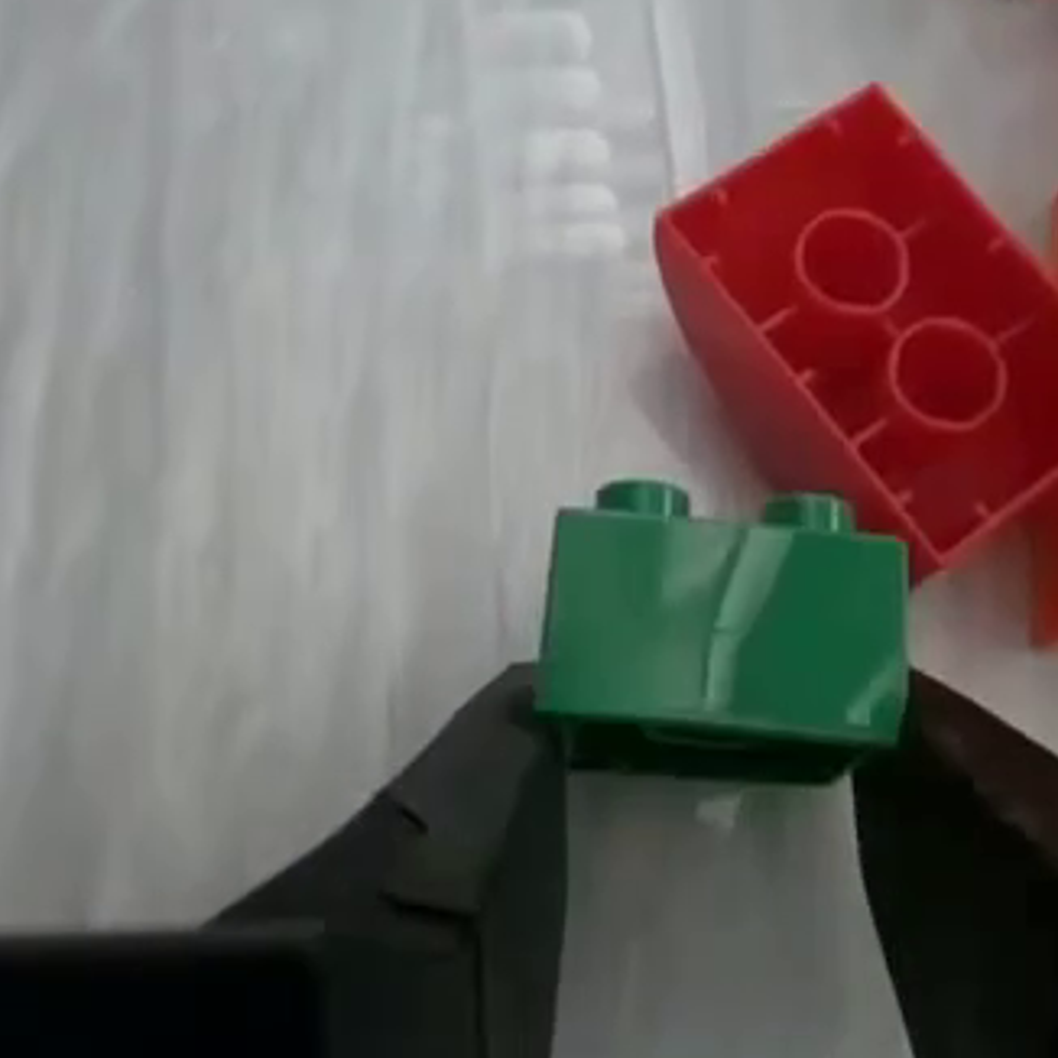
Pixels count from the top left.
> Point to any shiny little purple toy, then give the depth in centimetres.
I'd need a view that shows the shiny little purple toy, and this one doesn't.
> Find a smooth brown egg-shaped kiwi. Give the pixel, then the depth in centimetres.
I'd need a view that shows the smooth brown egg-shaped kiwi, and this one doesn't.
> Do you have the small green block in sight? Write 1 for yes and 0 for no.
1
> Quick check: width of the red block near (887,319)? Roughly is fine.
approx. 4 cm
